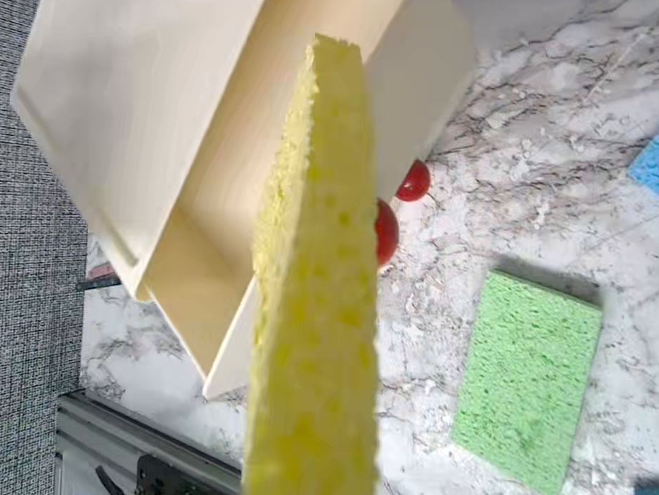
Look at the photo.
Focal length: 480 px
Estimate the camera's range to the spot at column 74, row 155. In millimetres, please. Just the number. 277
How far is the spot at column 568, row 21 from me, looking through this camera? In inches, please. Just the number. 12.8
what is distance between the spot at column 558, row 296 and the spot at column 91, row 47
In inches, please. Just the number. 12.8
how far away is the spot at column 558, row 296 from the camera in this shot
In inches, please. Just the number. 12.7
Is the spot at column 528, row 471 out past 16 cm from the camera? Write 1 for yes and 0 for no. 1
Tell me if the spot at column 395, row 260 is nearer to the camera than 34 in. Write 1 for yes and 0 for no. 1
